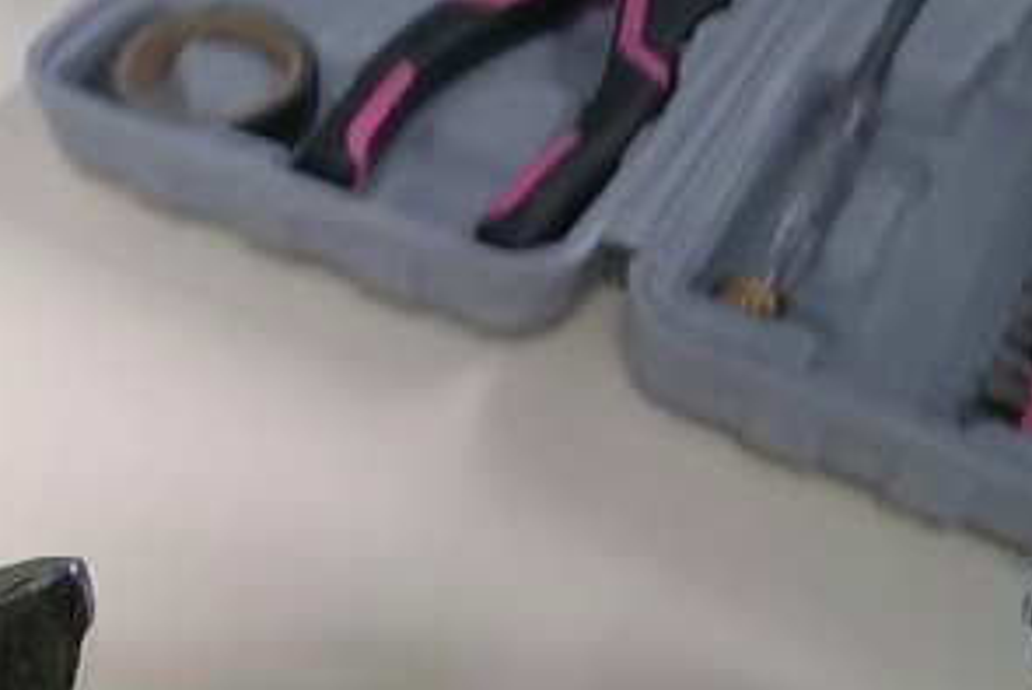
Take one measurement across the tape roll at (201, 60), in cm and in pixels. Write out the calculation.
True size ≈ 4.1 cm
Edges: (125, 43), (316, 87)
Size in the image = √((316 − 125)² + (87 − 43)²) = 196 px
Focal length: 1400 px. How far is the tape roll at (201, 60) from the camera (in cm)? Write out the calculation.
Distance from the camera = focal length × true size ÷ size in the image = 1400 × 4.1 ÷ 196 = 29.3 cm
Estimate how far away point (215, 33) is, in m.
0.289
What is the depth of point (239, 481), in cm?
23.2
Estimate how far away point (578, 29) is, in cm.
29.5
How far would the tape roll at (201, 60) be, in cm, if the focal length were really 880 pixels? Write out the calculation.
Distance from the camera = focal length × true size ÷ size in the image = 880 × 4.1 ÷ 196 = 18.4 cm
